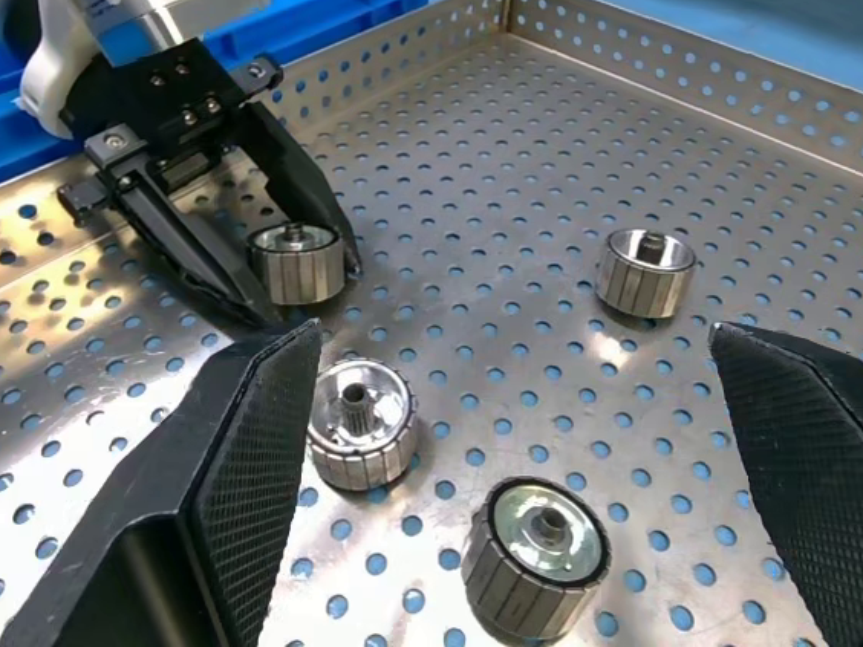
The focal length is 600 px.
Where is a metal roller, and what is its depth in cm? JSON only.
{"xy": [537, 555], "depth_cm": 14.9}
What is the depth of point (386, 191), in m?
0.289
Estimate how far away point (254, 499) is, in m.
0.070
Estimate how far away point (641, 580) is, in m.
0.174
